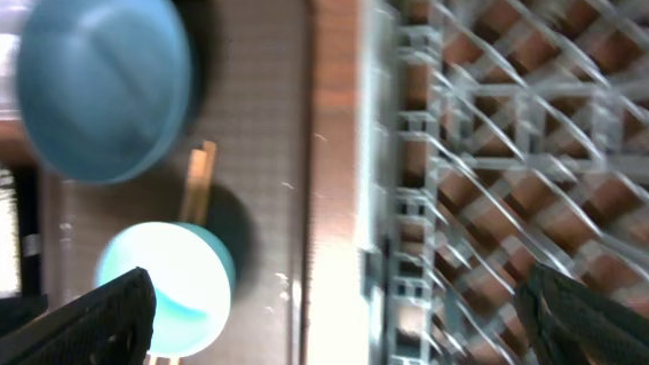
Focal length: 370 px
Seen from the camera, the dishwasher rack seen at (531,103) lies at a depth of 10.8 inches.
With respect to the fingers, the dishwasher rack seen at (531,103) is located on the right.
